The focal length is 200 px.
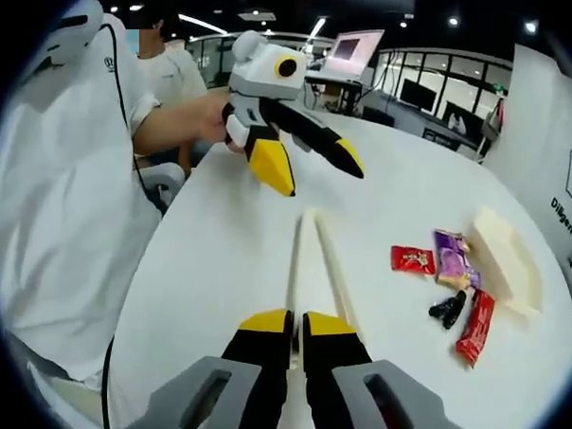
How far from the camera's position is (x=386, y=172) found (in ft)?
0.986

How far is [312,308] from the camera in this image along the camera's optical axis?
12.8 centimetres

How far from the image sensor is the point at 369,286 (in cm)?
14.4

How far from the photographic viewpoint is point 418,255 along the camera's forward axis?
0.156m

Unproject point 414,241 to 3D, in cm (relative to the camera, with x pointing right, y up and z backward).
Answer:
(13.9, -2.9, -18.5)

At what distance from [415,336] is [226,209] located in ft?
0.671

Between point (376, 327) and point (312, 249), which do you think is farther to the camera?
point (312, 249)

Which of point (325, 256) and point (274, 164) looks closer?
point (274, 164)

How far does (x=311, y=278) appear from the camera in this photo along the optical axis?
0.480 feet

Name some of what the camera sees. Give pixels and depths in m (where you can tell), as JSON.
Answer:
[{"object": "white coat", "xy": [63, 173]}, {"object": "container", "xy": [504, 259]}, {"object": "red packet", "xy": [413, 259], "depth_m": 0.154}]

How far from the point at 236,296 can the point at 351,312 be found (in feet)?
0.273

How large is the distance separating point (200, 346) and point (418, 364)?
15.3 centimetres

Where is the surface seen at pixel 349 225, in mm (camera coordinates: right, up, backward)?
(64, -11, -195)

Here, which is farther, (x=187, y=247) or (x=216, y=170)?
(x=216, y=170)

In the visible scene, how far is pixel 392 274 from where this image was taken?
0.503 ft

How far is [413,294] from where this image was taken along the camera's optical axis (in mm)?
138

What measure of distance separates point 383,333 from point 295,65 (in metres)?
0.255

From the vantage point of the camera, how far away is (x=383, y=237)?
0.612 ft
